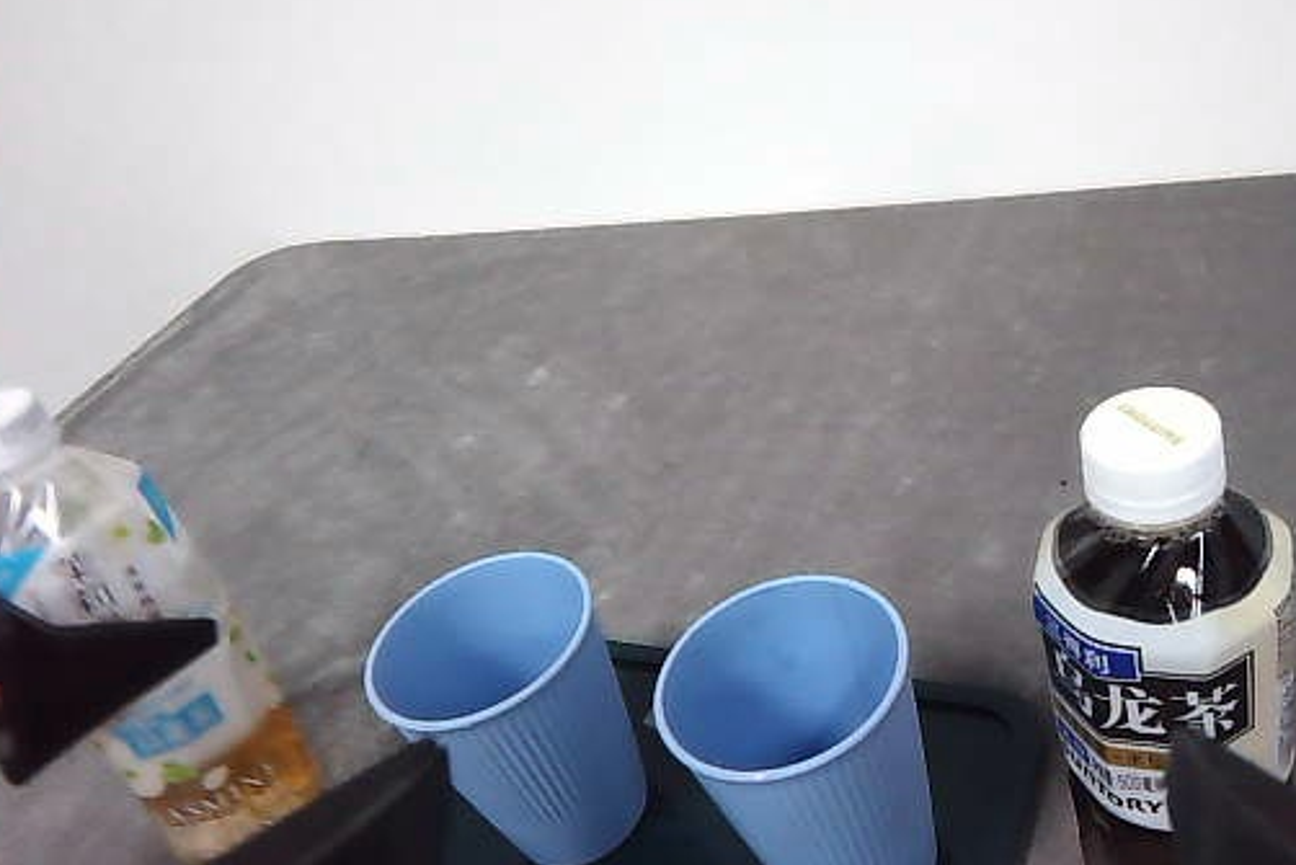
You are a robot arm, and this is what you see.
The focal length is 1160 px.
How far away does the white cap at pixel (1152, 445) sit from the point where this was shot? 25.3 centimetres.
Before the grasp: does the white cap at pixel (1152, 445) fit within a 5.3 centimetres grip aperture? Yes.
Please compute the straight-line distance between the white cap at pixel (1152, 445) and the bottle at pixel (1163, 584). 3.2 centimetres.
